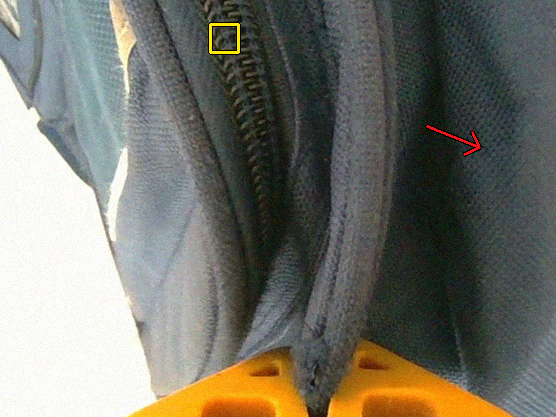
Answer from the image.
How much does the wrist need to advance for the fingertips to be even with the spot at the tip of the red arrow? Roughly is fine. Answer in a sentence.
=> Along where the gripper points, the separation between its tips and the spot at the tip of the red arrow is 0.02 m.
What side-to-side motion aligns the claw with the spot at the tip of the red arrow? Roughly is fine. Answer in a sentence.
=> Lining my fingers up with the spot at the tip of the red arrow takes a sideways move of 0.03 m right.
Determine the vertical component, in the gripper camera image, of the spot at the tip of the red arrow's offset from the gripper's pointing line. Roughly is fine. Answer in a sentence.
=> In the eye-in-hand camera, the up/down gap between the gripper's aim and the spot at the tip of the red arrow is 0.04 m up.
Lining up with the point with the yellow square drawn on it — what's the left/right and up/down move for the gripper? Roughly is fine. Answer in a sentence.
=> The horizontal and vertical correction to target the point with the yellow square drawn on it is 0.02 m left and 0.06 m up.
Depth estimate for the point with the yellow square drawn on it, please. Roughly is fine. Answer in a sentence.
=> The point with the yellow square drawn on it has a depth from the camera of 0.08 m.
